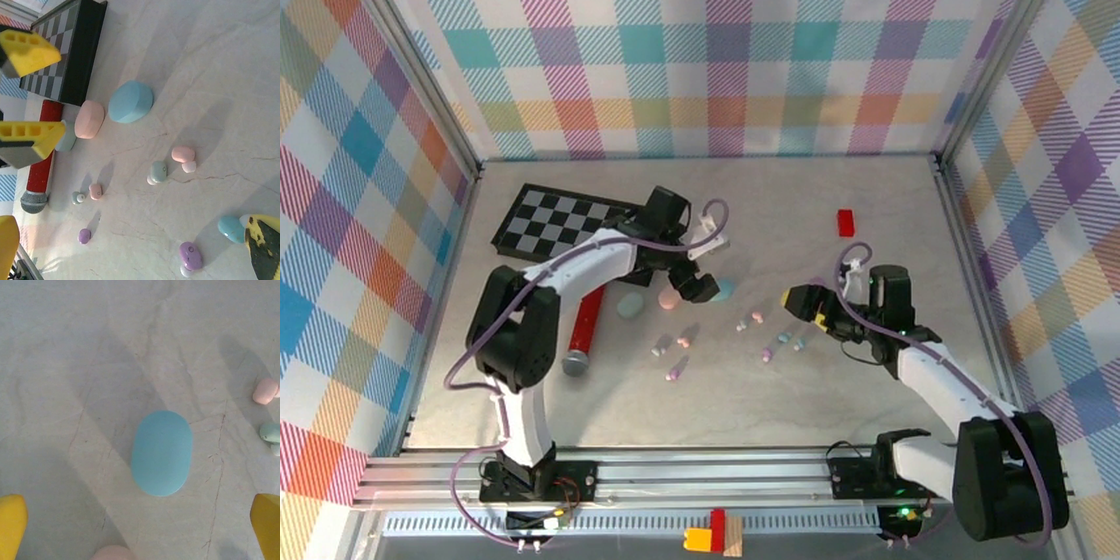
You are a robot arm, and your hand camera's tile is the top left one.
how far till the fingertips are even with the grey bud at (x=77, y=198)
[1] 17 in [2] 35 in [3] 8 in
3
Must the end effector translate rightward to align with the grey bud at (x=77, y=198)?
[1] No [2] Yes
1
